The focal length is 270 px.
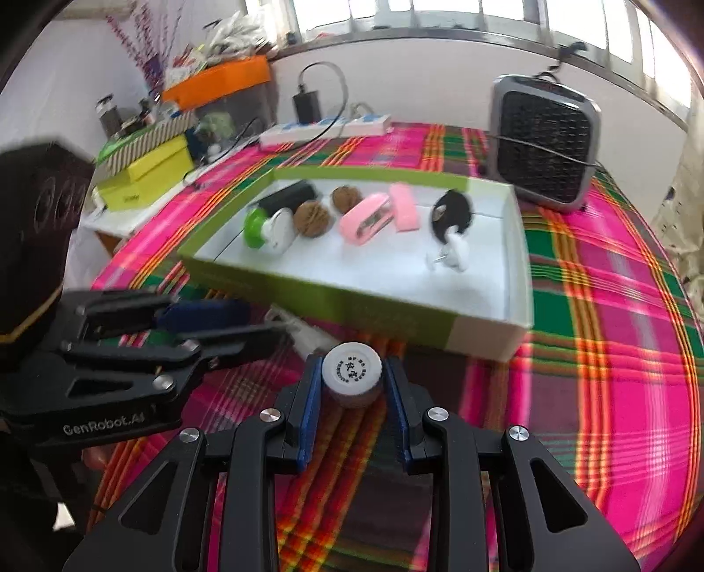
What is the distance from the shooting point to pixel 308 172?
0.25 m

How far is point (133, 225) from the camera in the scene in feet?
1.17

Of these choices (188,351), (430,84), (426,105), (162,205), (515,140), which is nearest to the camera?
(188,351)

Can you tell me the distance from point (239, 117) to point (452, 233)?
0.60m

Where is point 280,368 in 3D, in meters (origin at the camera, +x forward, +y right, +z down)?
(0.148, -0.040, 0.042)

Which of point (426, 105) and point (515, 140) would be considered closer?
point (515, 140)

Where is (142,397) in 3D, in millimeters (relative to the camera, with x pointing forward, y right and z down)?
(62, -65, 32)

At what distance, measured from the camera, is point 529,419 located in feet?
0.35

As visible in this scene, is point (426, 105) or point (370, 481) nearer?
point (370, 481)

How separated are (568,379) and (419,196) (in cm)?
18.9

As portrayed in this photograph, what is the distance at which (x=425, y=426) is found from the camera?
0.07m

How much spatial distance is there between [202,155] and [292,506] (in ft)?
2.28

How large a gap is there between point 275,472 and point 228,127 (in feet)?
2.16

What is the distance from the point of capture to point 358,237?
0.656 feet

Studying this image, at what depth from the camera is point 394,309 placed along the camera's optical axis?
0.418ft

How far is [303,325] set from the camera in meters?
0.16

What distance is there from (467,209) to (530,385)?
0.12 m

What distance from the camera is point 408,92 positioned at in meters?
0.45

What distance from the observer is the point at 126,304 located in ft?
0.37

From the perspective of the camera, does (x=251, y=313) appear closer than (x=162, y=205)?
Yes

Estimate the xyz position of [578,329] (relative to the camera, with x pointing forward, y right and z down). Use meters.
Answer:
(0.130, 0.151, 0.023)

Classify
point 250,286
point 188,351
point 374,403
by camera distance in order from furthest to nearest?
point 250,286, point 374,403, point 188,351

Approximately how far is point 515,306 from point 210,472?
16.0cm
